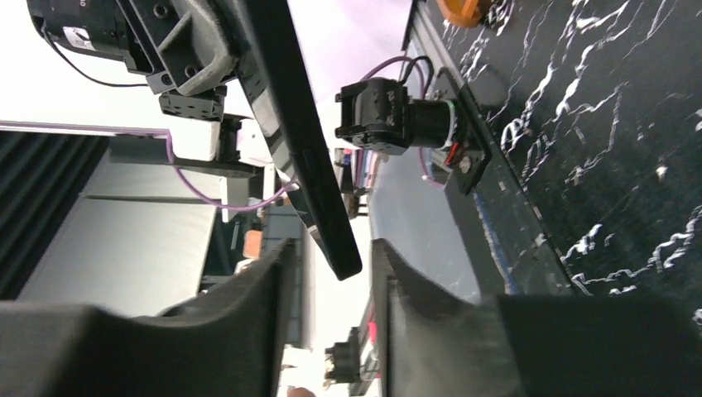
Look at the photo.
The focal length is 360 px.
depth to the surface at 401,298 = 0.082 metres
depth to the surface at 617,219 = 0.227 metres
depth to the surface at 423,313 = 0.063 metres
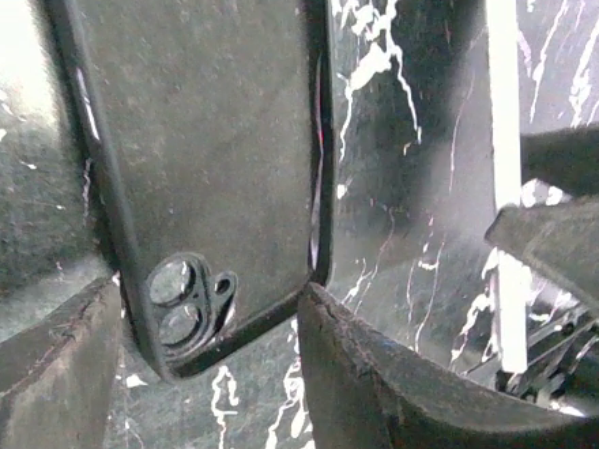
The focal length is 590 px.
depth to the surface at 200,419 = 0.217 metres
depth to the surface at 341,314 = 0.120 metres
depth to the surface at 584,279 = 0.184 metres
